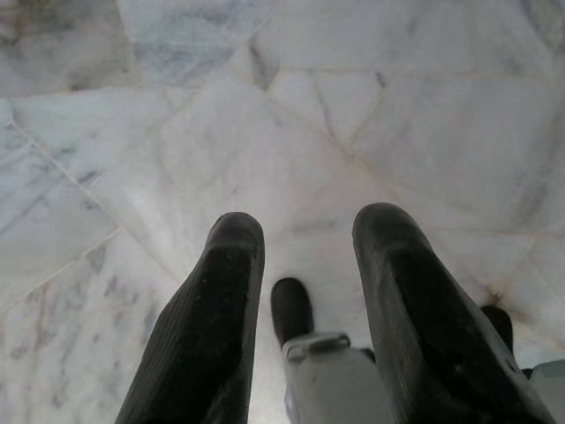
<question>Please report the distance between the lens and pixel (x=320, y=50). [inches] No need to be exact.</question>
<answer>about 28 inches</answer>
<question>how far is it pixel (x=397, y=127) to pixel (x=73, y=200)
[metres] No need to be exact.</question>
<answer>about 0.63 metres</answer>
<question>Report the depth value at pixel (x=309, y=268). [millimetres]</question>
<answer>about 659 millimetres</answer>
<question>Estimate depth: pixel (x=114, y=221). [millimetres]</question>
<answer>about 672 millimetres</answer>
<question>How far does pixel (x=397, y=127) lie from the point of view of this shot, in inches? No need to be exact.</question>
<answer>about 27 inches</answer>
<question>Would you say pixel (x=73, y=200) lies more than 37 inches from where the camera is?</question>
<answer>nope</answer>
